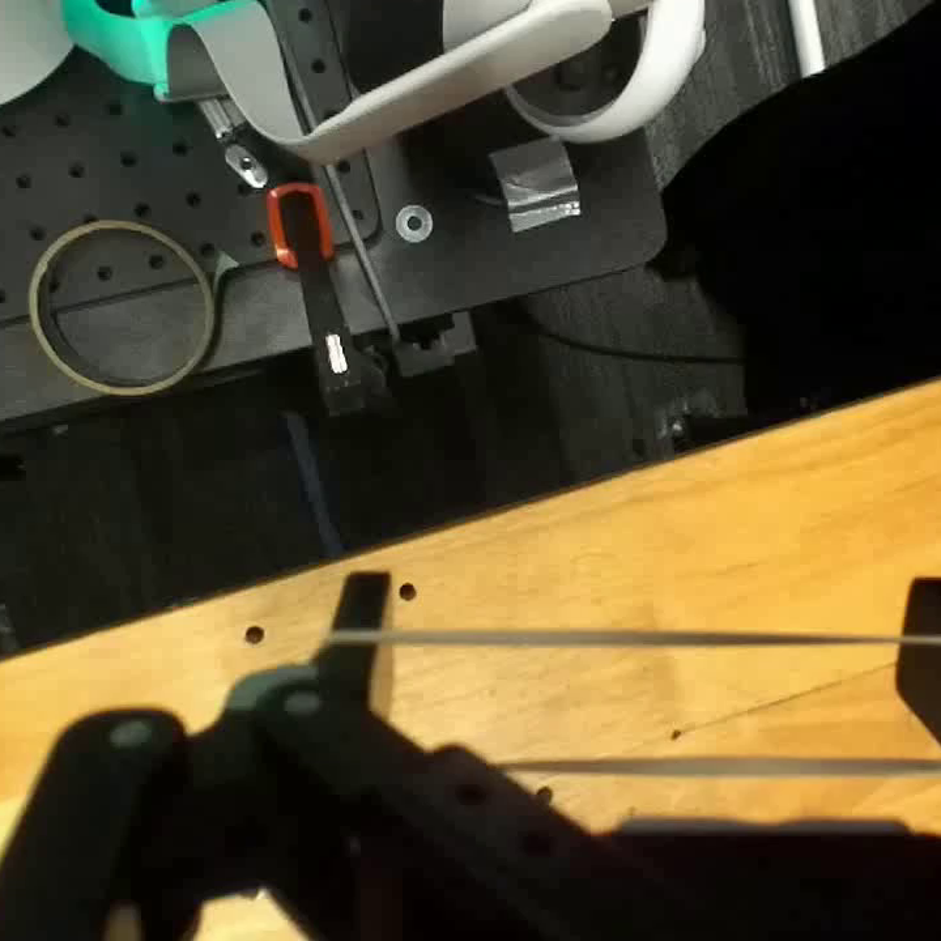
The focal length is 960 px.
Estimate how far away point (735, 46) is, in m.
1.375
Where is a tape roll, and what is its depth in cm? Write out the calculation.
Location: (43, 324)
Edges: (29, 307), (214, 307)
Size in the image = 214 − 29 = 185 px
Real size ≈ 8.4 cm
Distance = focal length × real size / size in the image = 960 × 8.4 / 185 = 43.6 cm
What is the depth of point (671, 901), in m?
0.075
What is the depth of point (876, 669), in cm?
52.2
